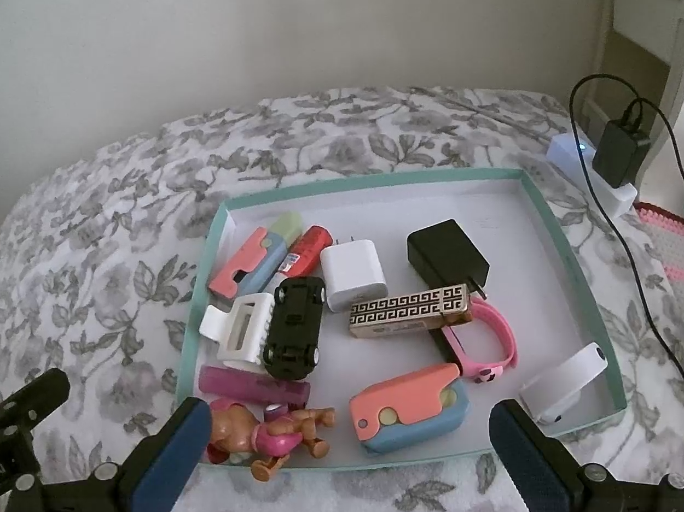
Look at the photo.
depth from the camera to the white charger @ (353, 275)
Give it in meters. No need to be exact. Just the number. 0.23
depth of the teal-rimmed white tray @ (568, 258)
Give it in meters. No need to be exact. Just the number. 0.22
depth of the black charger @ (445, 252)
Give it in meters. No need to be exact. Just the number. 0.23
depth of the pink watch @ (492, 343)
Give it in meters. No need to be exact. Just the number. 0.22
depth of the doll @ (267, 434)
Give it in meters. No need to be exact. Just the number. 0.17
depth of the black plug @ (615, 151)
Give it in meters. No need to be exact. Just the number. 0.23
